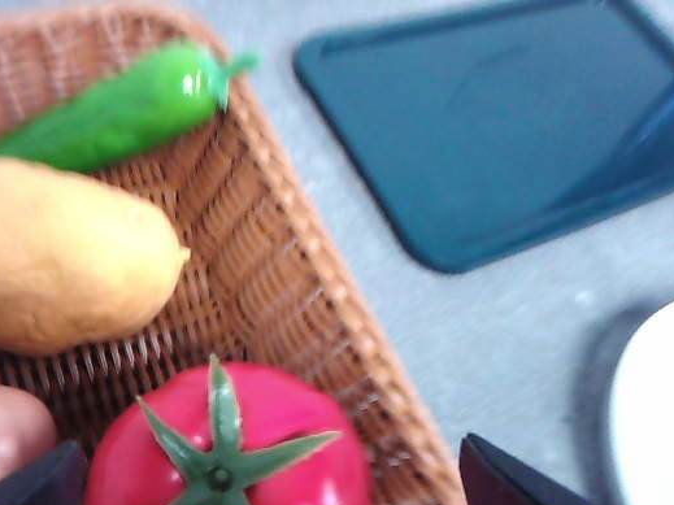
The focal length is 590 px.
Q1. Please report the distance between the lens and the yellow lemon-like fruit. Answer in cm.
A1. 18.1 cm

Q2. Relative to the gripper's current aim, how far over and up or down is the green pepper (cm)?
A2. left: 6.5 cm and up: 6.1 cm

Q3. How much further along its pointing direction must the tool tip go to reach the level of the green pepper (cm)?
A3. 12.8 cm

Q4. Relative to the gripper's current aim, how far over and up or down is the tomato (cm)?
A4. left: 1.3 cm and down: 2.5 cm

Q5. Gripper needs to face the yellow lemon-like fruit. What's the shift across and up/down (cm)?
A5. left: 7.5 cm and up: 2.4 cm

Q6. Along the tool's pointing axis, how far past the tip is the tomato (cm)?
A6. 1.9 cm

